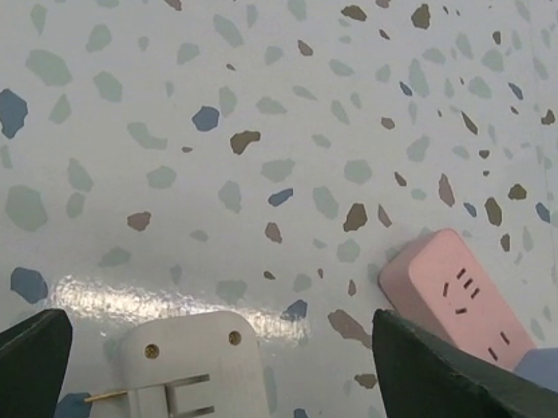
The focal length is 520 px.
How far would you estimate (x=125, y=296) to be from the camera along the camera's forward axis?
21.4 cm

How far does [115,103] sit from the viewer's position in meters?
0.24

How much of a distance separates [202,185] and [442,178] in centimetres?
15.8

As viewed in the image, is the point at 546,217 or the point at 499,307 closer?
the point at 499,307

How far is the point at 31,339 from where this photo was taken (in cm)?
11.5

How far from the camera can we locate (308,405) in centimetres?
24.0

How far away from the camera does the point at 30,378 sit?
11.4 centimetres

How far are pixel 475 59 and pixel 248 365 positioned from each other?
278 mm

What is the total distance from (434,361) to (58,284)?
0.15 metres

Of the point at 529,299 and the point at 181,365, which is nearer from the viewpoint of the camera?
the point at 181,365

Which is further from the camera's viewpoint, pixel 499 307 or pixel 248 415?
pixel 499 307

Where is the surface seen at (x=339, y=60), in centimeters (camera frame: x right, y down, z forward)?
(3.5, -8.6, 31.3)

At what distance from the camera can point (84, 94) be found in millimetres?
232

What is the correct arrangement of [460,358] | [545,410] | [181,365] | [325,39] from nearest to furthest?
[545,410]
[460,358]
[181,365]
[325,39]

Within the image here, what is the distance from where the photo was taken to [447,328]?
259 millimetres

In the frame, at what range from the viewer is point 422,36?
1.170 feet

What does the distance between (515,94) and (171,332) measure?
12.26 inches

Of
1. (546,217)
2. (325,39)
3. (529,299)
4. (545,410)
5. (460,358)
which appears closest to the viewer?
(545,410)

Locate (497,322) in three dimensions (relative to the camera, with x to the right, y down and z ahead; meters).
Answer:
(0.113, 0.059, 0.274)

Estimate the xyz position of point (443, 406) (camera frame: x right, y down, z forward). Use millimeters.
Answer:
(31, 37, 98)

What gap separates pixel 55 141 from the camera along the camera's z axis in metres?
0.22

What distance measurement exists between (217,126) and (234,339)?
0.345 ft

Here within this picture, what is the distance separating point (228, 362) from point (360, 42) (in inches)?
8.38
